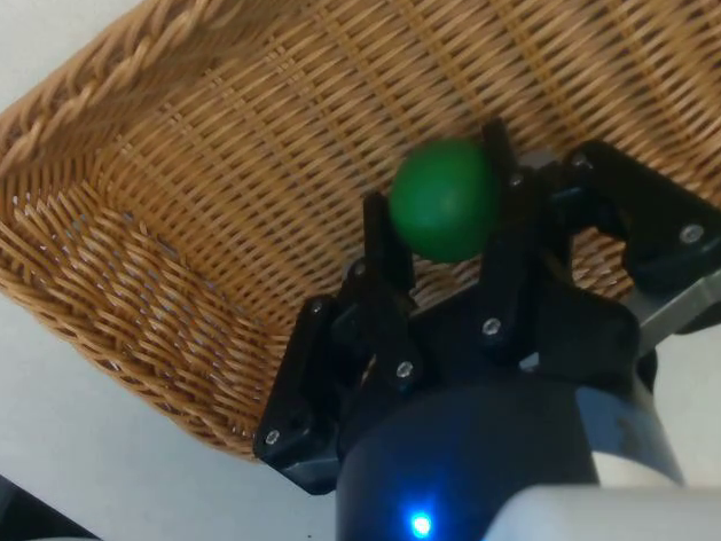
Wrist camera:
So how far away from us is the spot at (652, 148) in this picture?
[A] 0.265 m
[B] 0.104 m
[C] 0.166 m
A
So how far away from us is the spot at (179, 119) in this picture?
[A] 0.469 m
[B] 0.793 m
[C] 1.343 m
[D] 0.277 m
D
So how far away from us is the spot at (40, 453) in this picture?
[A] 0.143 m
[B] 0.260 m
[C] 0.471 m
C
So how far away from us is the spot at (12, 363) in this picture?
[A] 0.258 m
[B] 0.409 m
B
